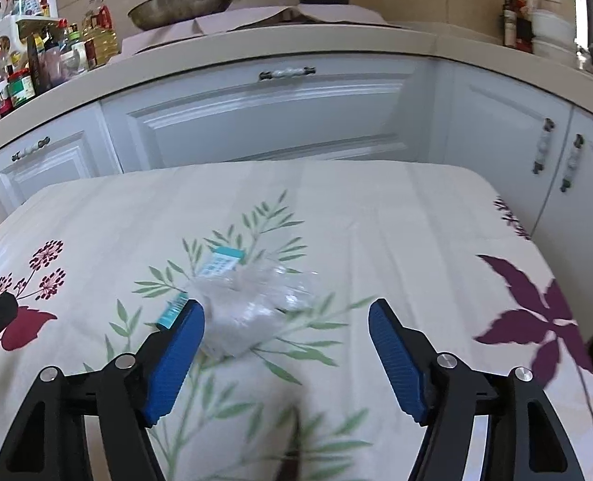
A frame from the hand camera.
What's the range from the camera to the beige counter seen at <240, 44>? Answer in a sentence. The beige counter seen at <240, 44> lies at roughly 0.448 m from the camera.
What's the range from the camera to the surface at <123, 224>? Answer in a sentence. The surface at <123, 224> lies at roughly 0.268 m from the camera.
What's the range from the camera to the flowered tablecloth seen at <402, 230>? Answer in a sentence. The flowered tablecloth seen at <402, 230> lies at roughly 0.231 m from the camera.
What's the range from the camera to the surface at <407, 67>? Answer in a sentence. The surface at <407, 67> lies at roughly 0.580 m from the camera.
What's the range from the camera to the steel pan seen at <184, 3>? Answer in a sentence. The steel pan seen at <184, 3> lies at roughly 0.485 m from the camera.
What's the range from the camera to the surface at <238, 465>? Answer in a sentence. The surface at <238, 465> lies at roughly 0.106 m from the camera.
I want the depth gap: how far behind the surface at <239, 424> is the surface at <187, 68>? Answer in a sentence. From the viewpoint, the surface at <187, 68> is farther than the surface at <239, 424> by approximately 0.322 m.
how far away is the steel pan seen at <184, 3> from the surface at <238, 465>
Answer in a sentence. The Euclidean distance from the surface at <238, 465> to the steel pan seen at <184, 3> measures 0.831 m.
